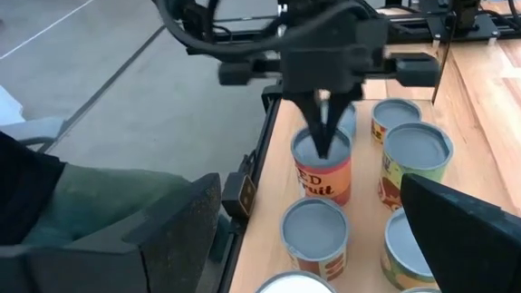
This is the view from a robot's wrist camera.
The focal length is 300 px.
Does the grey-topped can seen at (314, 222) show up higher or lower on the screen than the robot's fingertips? lower
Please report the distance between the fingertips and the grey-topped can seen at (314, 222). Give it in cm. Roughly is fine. approximately 19 centimeters
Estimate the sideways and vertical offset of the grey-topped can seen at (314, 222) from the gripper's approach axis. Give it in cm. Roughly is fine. right by 2 centimeters, down by 13 centimeters
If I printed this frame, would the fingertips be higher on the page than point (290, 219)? yes
